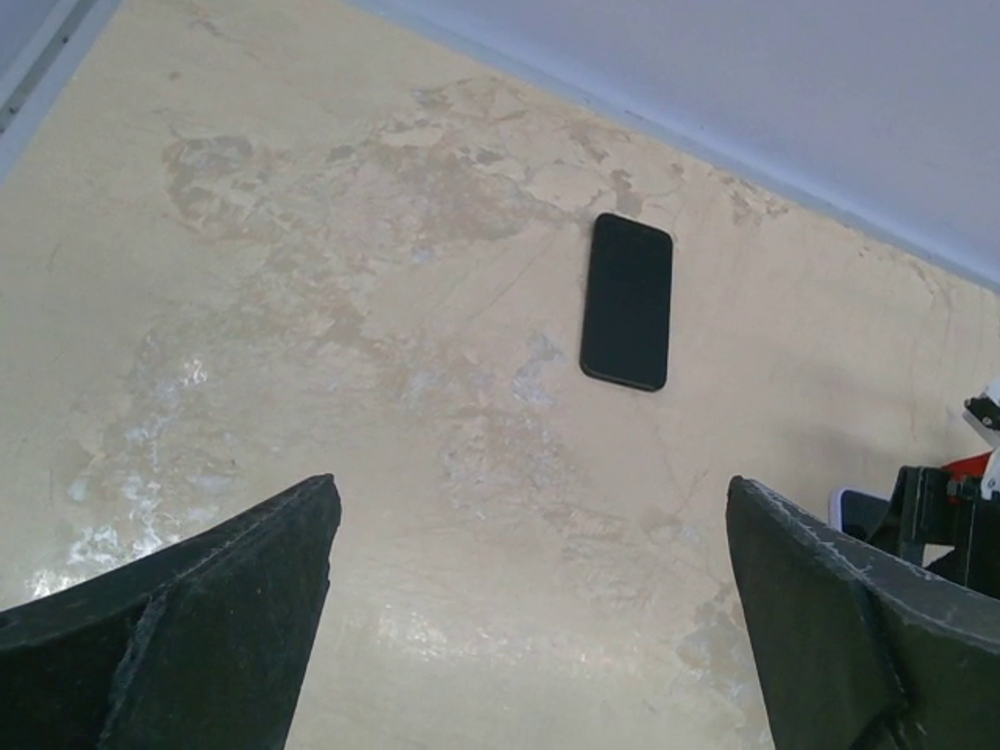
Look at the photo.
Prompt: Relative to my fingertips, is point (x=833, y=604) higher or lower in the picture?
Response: lower

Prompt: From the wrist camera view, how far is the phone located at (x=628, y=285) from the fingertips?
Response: 41.0 cm

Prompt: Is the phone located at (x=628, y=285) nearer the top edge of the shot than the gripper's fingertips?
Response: yes

